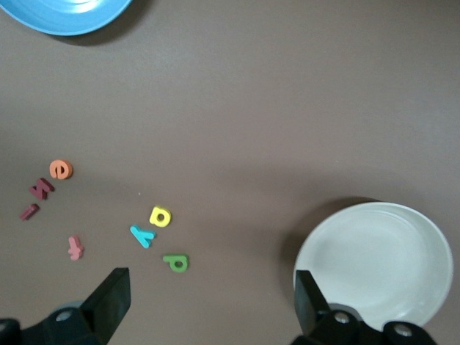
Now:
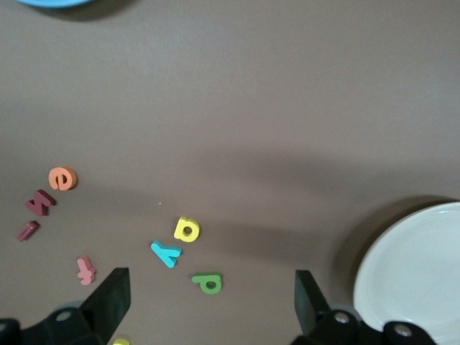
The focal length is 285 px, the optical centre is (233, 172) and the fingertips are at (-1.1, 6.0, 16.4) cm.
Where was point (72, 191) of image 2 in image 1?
[68, 180]
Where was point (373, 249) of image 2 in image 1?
[308, 238]
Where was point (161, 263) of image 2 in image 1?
[138, 243]
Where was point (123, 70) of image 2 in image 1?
[114, 85]
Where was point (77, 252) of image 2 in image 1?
[69, 232]
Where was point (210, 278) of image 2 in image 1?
[178, 259]
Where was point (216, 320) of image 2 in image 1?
[182, 295]
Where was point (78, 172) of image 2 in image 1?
[74, 164]
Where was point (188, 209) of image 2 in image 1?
[163, 200]
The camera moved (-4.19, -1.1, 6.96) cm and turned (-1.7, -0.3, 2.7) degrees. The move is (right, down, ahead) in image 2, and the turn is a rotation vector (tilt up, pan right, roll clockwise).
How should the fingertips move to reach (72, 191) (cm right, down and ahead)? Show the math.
Same point in image 1: (68, 180)
Lens distortion: small
Corrected for the turn = (68, 180) rotated by (1.7, 0.3, -2.7) degrees = (70, 179)
Parallax in y = 179 - 191 = -12 px
Pixels from centre = 179 - 172 = 7 px
Depth = (focal length · move down - pixels from centre · move ahead) / parallax = (285 · (-1.1) - 7 · 6.96) / (-12) = (-313.5 - 48.72) / (-12) = -362.22 / (-12) = 30.2 cm
Right of the camera ≈ -17.3 cm
Down from the camera ≈ 2.0 cm
Offset = (right, down, depth) - fingertips = (-17.3, 2.0, 30.2) - (-1.1, 6.0, 16.4) = (-16.2, -4.0, 13.8) cm
Between the fingers? no
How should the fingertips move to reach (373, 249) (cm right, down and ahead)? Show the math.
Same point in image 1: (308, 238)
Lens distortion: small
Corrected for the turn = (308, 238) rotated by (1.7, 0.3, -2.7) degrees = (312, 226)
Parallax in x = 312 - 373 = -61 px
Pixels from centre = 312 - 233 = 79 px
Depth = (focal length · move right - pixels from centre · move ahead) / parallax = (285 · (-4.19) - 79 · 6.96) / (-61) = (-1194.15 - 549.84) / (-61) = -1743.99 / (-61) = 28.6 cm
Right of the camera ≈ 14.2 cm
Down from the camera ≈ 7.7 cm
Offset = (right, down, depth) - fingertips = (14.2, 7.7, 28.6) - (-1.1, 6.0, 16.4) = (15.3, 1.7, 12.2) cm
Between the fingers? no
